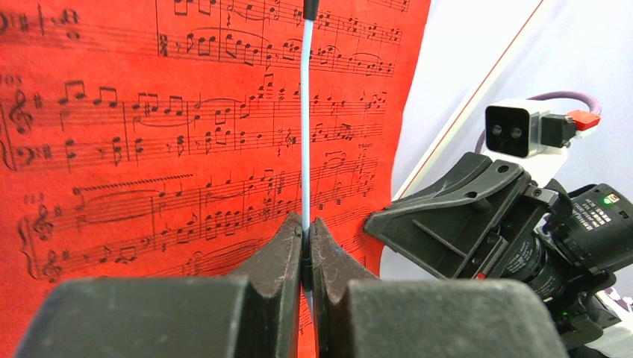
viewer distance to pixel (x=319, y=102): 6.4 inches.
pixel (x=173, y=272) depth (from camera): 5.2 inches.
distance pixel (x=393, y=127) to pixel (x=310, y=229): 4.5 inches.
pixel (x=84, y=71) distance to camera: 3.7 inches.
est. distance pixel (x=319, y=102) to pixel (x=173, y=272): 4.0 inches.
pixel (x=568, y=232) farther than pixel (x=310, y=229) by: 5.4 inches.
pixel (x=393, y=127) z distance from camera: 8.2 inches.
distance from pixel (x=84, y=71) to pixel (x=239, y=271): 2.9 inches.
